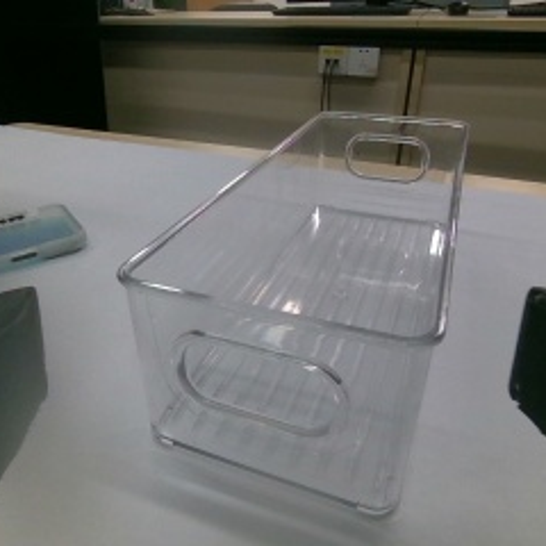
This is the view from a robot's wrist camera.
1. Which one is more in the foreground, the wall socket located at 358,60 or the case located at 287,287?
case
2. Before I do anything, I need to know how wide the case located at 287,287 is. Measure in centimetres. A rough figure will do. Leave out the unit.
9
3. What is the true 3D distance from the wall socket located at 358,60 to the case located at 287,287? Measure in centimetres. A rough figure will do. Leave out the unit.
132
